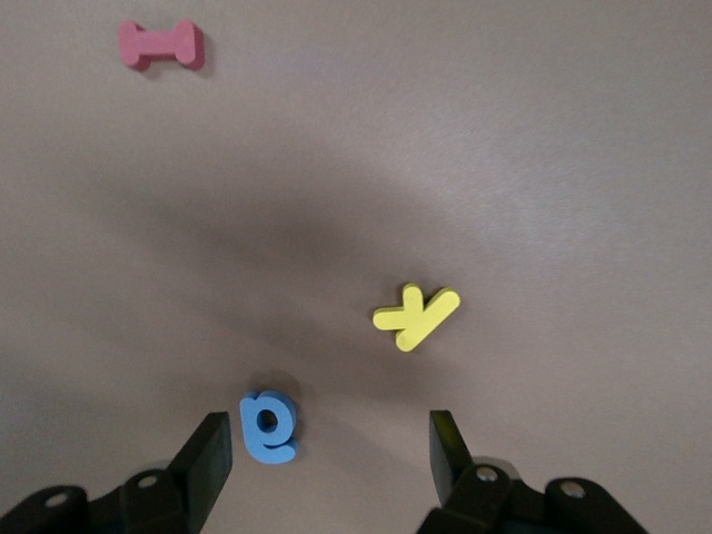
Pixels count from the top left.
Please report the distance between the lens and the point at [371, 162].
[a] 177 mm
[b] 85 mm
[a]
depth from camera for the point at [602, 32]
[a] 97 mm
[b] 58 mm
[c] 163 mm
[c]
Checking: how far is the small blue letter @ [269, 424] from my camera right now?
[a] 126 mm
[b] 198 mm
[b]
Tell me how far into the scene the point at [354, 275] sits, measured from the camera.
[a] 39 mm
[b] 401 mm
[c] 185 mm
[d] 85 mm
[c]
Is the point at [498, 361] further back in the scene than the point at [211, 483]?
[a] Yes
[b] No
[a]
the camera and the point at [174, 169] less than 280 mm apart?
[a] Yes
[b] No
[a]
